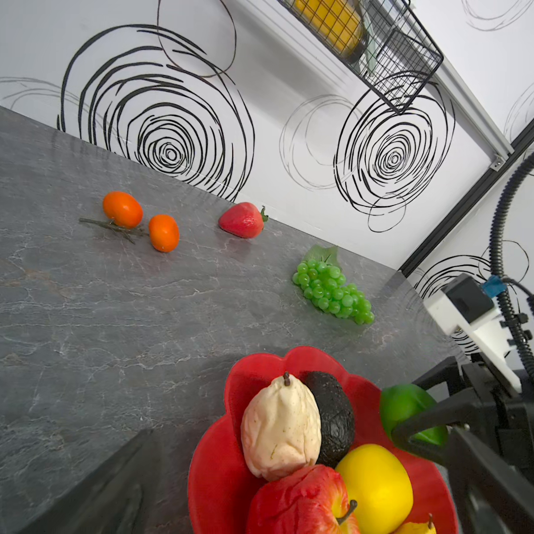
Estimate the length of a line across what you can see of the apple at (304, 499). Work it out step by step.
Actual size ≈ 6.7 cm
Endpoints: (252, 499), (348, 499)
Size in the image = 348 − 252 = 96 px
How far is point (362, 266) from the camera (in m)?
0.784
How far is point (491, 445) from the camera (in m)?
0.222
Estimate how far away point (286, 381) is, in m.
0.219
